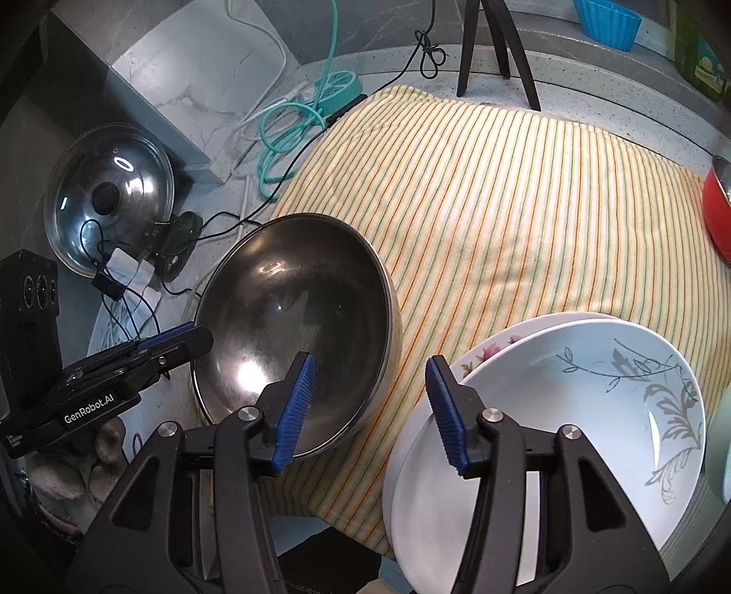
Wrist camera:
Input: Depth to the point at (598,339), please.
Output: Its depth is about 10.3 cm.
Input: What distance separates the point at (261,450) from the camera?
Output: It's 6.5 cm away.
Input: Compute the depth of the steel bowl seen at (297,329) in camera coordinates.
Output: About 18.5 cm.
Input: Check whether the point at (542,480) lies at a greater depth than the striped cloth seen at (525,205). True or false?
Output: False
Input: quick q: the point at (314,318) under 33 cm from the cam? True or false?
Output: True
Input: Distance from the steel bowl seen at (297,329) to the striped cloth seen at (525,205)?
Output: Roughly 19.2 cm.
